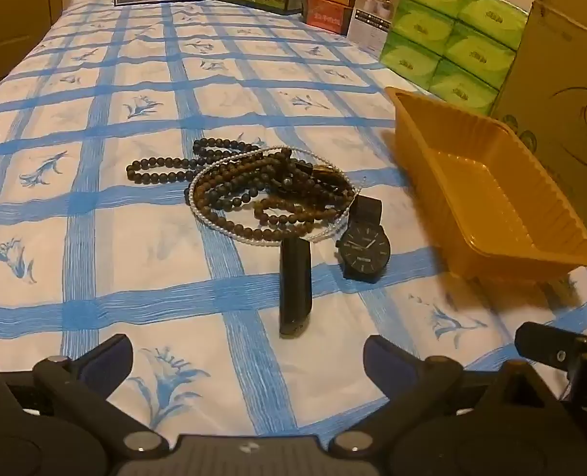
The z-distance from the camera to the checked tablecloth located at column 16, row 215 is 24.6 cm.
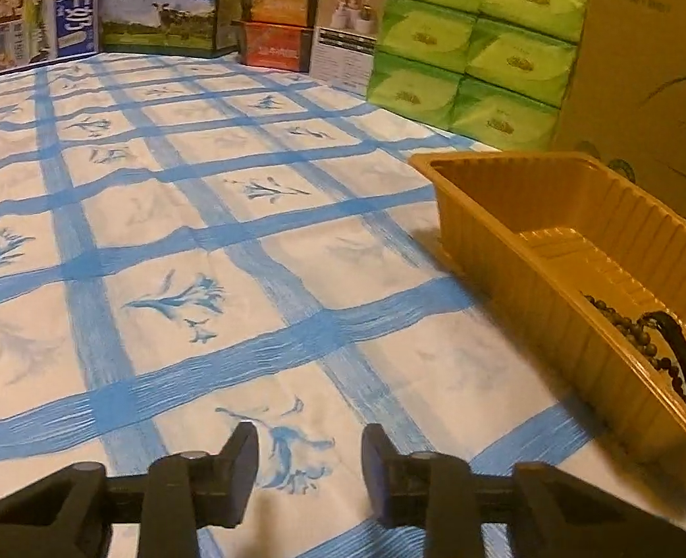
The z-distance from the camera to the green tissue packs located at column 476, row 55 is 54.4 cm.
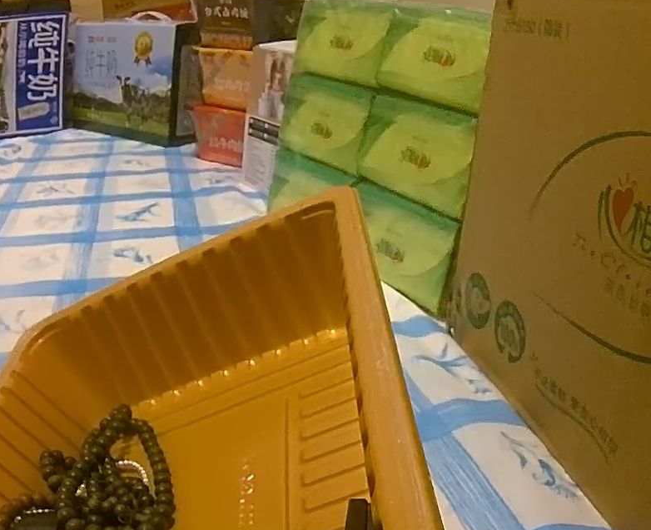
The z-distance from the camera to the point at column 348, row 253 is 22.5 cm.
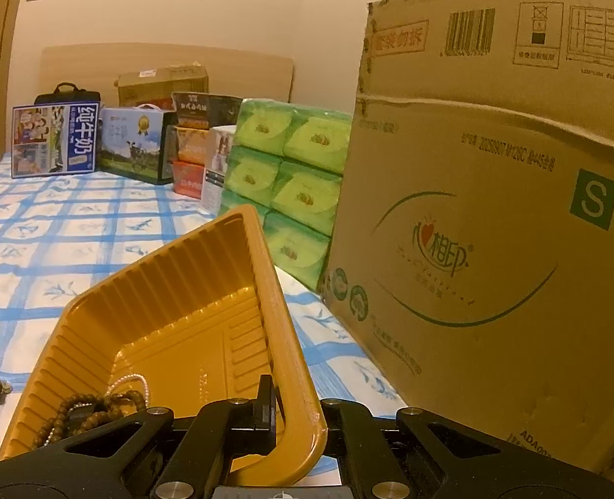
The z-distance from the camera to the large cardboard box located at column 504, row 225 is 22.8 cm.
